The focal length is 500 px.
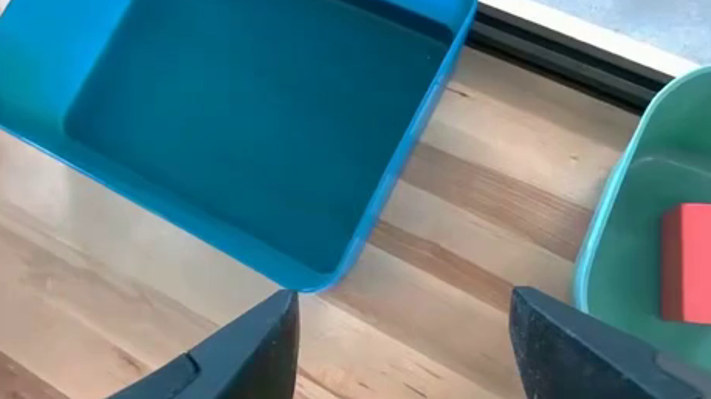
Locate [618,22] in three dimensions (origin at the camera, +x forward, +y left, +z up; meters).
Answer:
(1.194, -0.622, 0.418)

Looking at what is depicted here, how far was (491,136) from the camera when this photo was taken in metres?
0.314

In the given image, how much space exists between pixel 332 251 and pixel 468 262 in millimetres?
83

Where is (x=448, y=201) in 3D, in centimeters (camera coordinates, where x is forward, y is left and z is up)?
(31.0, -5.7, -0.2)

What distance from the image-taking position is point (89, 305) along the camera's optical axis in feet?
1.073

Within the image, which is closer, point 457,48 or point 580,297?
point 580,297

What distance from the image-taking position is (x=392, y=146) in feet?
1.041

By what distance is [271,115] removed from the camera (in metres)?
0.335

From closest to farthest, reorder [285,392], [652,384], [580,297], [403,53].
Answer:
[652,384] < [285,392] < [580,297] < [403,53]

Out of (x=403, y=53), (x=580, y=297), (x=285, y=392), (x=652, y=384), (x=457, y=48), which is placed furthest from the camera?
(x=403, y=53)

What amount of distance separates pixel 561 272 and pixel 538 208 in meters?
0.041

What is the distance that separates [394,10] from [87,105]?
0.726 feet

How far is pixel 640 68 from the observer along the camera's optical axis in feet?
0.941

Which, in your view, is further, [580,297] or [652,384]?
[580,297]

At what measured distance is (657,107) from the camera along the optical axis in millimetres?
222

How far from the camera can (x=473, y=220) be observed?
306 millimetres

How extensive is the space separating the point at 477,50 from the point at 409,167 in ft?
0.288

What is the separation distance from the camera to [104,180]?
0.281 meters

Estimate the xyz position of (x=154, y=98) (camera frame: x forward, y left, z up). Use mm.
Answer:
(349, 138, 69)

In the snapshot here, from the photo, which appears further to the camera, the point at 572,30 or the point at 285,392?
the point at 572,30

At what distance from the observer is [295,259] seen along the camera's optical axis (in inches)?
12.37

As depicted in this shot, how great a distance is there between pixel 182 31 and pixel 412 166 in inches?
7.39

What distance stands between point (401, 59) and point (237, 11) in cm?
12.0
